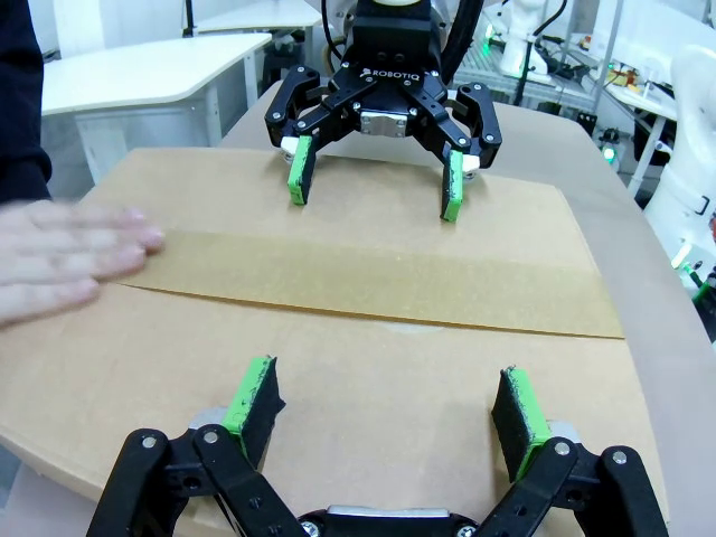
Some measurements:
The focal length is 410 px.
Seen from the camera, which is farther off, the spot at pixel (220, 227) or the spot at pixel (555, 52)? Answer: the spot at pixel (555, 52)
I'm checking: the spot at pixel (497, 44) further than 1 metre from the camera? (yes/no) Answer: yes
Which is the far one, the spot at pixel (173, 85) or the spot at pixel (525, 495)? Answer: the spot at pixel (173, 85)
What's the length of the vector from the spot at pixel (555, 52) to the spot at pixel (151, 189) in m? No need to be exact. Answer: about 2.31 metres
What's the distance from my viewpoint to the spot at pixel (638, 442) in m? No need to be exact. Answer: about 0.13 metres
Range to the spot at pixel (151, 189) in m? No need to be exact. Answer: about 0.25 metres
